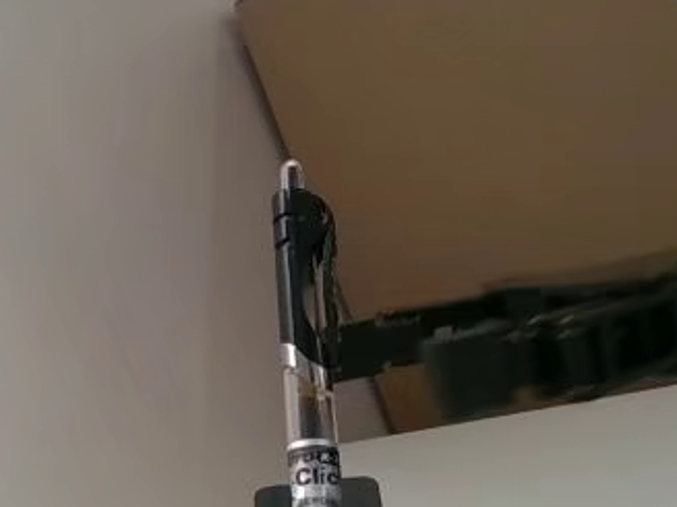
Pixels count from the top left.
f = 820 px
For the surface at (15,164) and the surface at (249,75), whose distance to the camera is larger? surface at (249,75)
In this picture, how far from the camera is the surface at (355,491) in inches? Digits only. 6.7
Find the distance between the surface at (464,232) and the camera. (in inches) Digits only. 36.4
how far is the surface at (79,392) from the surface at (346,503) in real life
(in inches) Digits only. 19.5
